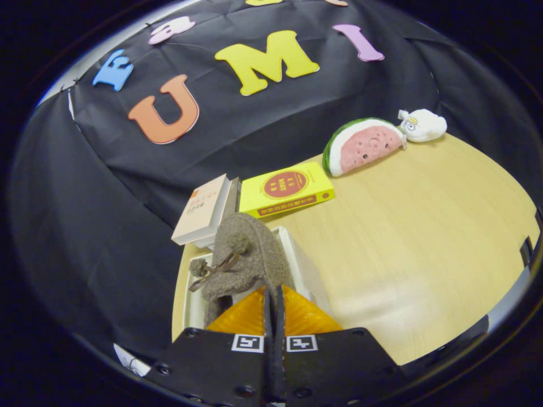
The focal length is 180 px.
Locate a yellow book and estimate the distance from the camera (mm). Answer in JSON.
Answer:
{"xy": [287, 189], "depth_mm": 511}

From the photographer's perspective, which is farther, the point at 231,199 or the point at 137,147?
the point at 137,147

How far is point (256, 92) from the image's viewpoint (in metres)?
0.598

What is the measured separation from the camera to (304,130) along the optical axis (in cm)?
71.3

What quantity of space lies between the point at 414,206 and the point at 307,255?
0.293 meters

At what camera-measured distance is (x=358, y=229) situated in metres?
0.373

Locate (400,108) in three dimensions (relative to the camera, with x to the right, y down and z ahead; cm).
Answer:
(65.3, -56.8, 62.4)

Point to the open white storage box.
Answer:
(192, 298)

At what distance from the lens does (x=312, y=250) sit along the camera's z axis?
0.387m

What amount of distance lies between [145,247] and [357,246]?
0.954 metres

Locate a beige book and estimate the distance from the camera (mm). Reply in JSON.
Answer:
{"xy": [202, 212], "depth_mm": 519}

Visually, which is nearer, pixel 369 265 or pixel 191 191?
pixel 369 265

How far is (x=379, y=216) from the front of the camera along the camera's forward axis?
1.211 ft

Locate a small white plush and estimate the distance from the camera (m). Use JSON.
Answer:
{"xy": [423, 124], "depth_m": 0.402}

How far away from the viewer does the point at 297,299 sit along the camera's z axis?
114mm

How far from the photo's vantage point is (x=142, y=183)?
0.785 meters

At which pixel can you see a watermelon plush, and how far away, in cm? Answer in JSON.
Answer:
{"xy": [363, 144], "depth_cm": 46.2}

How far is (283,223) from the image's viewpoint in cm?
50.3

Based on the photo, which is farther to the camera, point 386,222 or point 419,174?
point 419,174

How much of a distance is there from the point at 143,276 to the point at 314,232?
87.9 centimetres

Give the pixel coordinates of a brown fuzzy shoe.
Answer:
[248, 257]

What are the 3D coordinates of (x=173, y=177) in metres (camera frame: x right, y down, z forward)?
(-0.480, -0.148, 0.789)

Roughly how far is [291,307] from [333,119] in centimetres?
80.8
